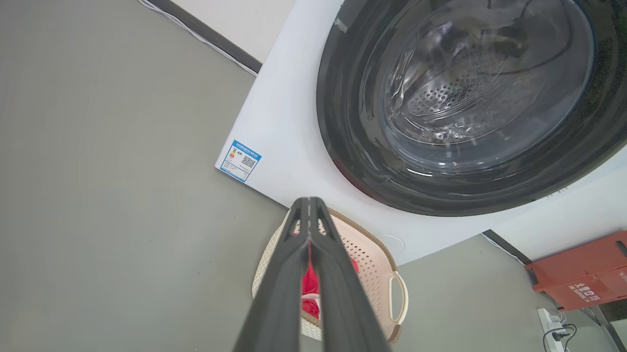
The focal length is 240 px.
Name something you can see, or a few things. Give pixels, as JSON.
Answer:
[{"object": "red-orange crate", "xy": [583, 268]}]

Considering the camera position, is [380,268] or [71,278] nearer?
[71,278]

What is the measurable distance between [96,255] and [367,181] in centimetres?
52.6

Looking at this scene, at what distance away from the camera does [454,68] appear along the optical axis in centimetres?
40.5

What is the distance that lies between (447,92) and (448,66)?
49mm

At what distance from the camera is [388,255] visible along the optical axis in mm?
605

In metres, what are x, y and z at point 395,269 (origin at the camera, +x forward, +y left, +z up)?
(0.588, -0.204, -0.207)

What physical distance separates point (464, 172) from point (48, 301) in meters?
0.77

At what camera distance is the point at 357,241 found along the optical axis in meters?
0.61

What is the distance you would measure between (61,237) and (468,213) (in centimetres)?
79.3

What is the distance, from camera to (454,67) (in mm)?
404

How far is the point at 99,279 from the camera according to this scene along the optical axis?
1.230 ft

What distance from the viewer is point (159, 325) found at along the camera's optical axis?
0.39m

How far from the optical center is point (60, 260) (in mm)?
360

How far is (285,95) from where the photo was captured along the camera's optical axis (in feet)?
1.42

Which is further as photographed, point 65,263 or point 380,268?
point 380,268

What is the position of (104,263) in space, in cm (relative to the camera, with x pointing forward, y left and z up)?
(39.0, 35.0, -13.1)
